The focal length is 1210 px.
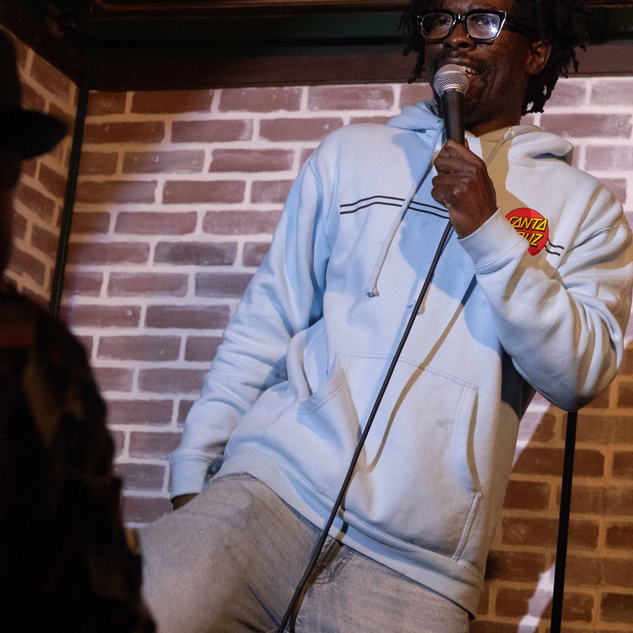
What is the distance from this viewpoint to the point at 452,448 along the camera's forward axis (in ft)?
7.38

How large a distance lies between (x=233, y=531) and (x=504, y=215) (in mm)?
851

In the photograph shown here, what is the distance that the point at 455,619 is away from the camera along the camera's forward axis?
7.31 feet

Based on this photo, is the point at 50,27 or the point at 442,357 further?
the point at 50,27

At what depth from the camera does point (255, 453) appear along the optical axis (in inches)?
91.9

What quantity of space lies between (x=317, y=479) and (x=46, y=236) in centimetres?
192

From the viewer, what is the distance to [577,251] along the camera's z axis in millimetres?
2467

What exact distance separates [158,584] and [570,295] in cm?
93

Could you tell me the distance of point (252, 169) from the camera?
385 cm

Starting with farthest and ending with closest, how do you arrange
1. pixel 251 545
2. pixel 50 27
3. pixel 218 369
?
1. pixel 50 27
2. pixel 218 369
3. pixel 251 545

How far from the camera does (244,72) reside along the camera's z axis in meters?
3.91

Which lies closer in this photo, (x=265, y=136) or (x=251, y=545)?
(x=251, y=545)

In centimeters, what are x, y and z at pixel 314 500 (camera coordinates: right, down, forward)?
(0, 34, 224)

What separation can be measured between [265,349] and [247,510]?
0.46 m

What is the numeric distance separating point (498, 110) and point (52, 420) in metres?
1.73

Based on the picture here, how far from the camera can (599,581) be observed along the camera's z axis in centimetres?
342

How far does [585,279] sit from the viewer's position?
7.98ft

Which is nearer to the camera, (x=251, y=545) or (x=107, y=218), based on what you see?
(x=251, y=545)

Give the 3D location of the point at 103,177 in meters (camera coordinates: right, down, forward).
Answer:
(-0.70, -0.46, 3.96)

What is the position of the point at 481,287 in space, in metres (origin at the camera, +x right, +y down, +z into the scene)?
(0.31, -0.05, 2.27)

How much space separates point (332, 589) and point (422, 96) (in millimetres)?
1976

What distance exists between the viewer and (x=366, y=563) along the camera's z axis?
222 cm

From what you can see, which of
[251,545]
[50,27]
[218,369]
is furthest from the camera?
[50,27]
